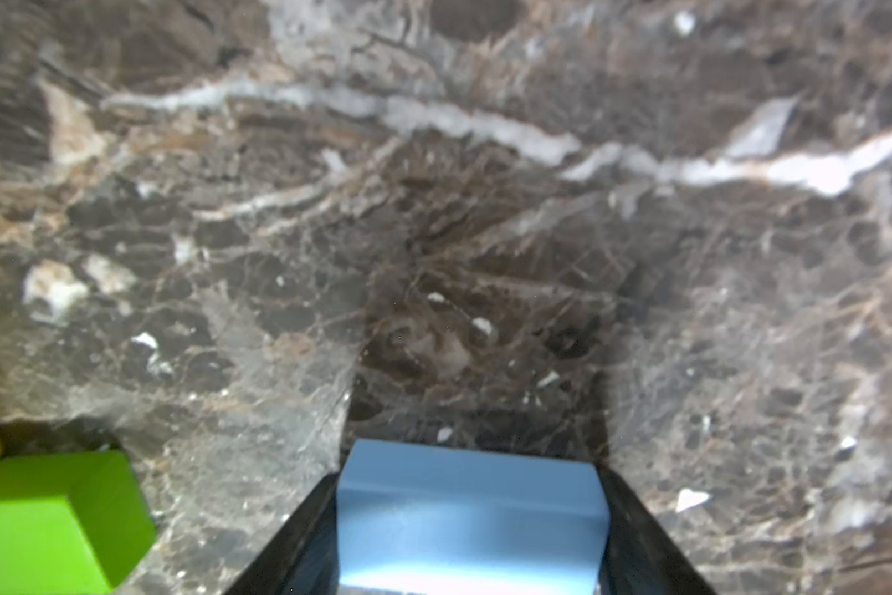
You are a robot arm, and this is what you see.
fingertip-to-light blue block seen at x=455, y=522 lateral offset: 0.3 cm to the left
